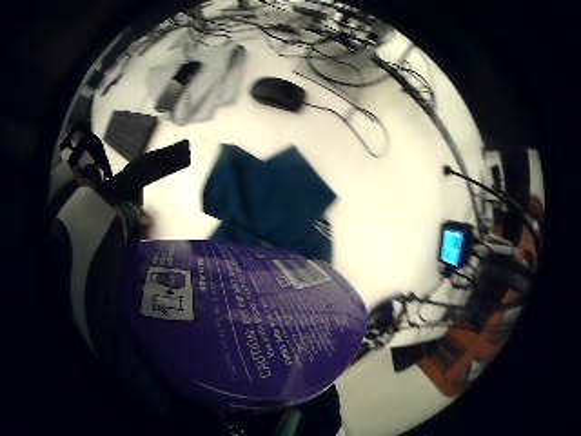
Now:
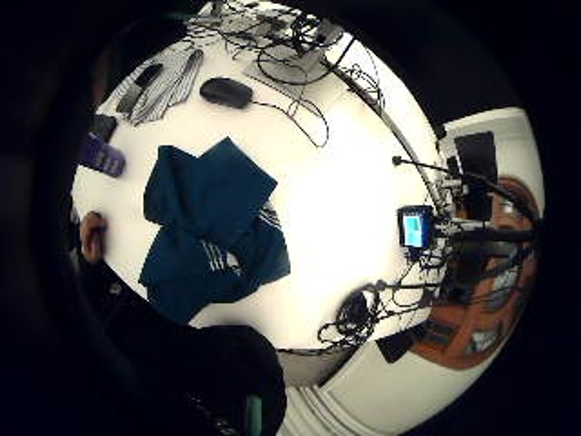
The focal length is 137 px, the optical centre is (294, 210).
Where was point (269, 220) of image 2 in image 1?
[324, 231]
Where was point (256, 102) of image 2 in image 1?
[310, 104]
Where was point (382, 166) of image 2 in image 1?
[433, 179]
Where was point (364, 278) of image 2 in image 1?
[397, 288]
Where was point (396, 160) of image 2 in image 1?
[447, 171]
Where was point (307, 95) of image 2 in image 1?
[363, 98]
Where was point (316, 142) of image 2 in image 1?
[373, 152]
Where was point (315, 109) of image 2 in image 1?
[371, 114]
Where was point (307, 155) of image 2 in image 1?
[364, 165]
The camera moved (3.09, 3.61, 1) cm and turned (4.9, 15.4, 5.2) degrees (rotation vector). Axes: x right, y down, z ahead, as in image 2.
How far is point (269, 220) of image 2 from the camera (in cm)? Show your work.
Match in image 1: (324, 231)
Lens distortion: small
Corrected for the turn = (324, 231) rotated by (-4.9, -15.4, -5.2) degrees = (289, 241)
Parallax in y = 241 − 220 = 21 px
Pixels from centre = 241 − 210 = 31 px
Depth = (focal length × move down − pixels from centre × move ahead) / parallax = (137 × 3.61 − 31 × 1) / 21 = (494.57 − 31) / 21 = 463.57 / 21 = 22.1 cm
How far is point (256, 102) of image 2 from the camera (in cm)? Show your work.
Match in image 1: (310, 104)
Lens distortion: too large to triangulate
Depth by eye ≈ 22.9 cm
